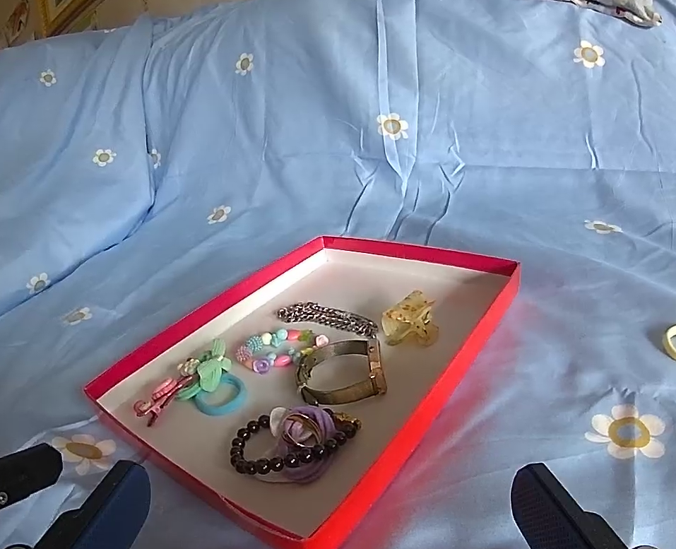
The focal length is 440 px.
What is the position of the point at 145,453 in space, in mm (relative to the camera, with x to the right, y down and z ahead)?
(-111, 100, 216)

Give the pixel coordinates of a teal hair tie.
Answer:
(220, 400)

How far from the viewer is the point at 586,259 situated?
34.1cm

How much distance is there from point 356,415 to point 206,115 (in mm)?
728

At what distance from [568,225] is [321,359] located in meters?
0.324

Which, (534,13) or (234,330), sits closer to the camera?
(234,330)

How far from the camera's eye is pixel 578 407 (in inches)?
8.24

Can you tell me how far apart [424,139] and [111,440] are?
53.6cm

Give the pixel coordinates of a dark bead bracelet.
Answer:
[277,455]

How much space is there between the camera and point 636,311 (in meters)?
0.273

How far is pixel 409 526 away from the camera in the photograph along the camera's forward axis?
159 mm

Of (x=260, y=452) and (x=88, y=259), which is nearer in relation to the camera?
(x=260, y=452)

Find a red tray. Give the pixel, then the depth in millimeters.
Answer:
(390, 469), 181 millimeters

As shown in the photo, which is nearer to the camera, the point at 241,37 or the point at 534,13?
the point at 534,13

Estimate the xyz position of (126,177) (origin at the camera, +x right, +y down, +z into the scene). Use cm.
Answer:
(-44.0, -21.7, 82.8)

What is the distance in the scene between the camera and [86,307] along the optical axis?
513 mm

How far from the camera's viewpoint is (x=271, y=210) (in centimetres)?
67.7

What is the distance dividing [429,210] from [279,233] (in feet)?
0.695

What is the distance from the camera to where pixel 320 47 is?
25.46 inches

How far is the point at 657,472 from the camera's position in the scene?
0.150m
